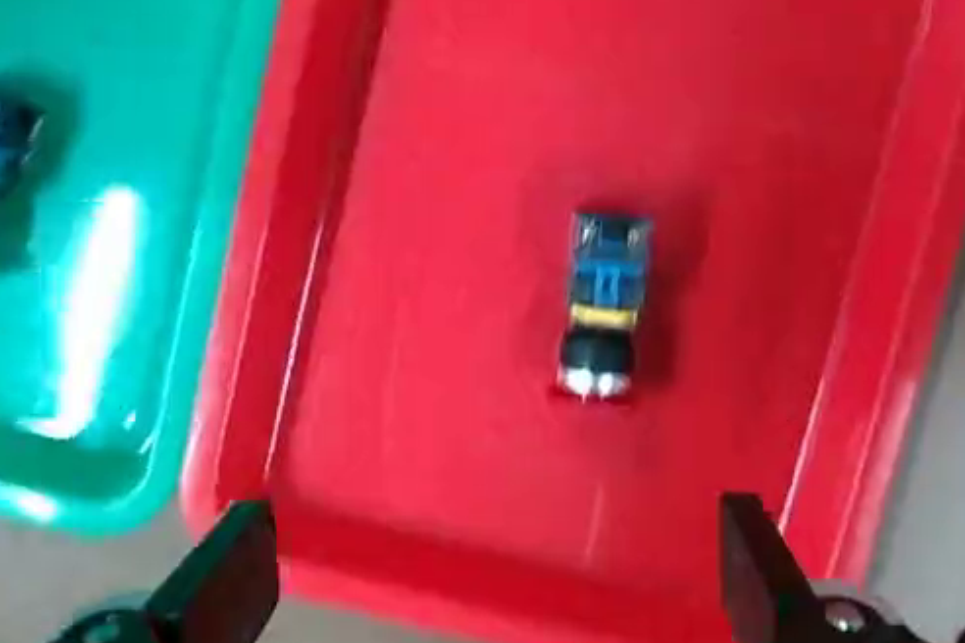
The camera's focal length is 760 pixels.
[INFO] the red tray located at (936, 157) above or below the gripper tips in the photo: above
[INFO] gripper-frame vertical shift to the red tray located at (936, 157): up by 0.069 m
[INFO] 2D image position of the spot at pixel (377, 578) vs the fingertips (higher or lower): lower
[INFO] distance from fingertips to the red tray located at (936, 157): 0.213 m
